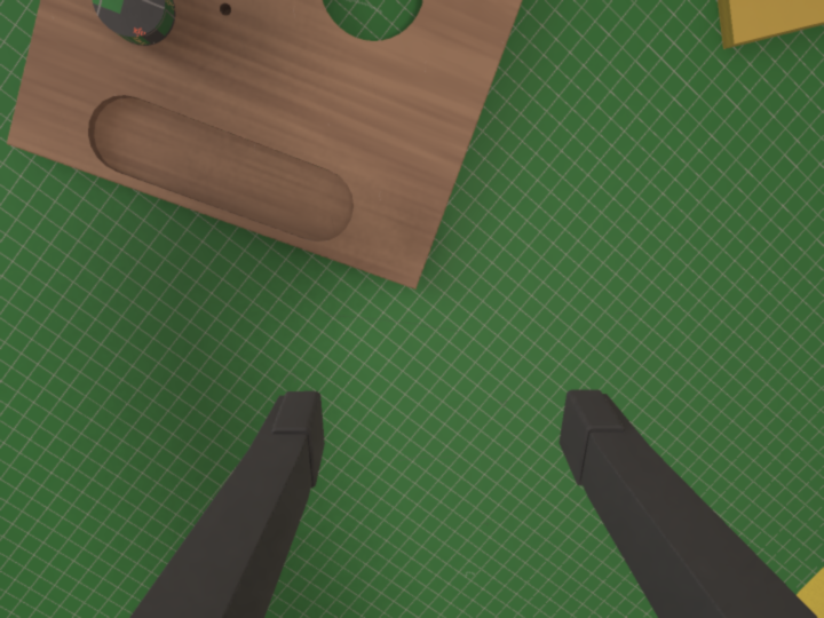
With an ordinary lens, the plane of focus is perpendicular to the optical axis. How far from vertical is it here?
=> 79°
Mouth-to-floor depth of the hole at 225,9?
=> 0.3 inches
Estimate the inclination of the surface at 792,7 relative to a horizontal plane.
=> 0°
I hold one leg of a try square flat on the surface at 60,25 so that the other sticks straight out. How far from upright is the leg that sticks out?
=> 0°
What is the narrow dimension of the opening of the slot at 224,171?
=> 1.4 inches
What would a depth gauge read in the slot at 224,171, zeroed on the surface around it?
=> 0.2 inches
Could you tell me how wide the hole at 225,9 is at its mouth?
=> 0.2 inches
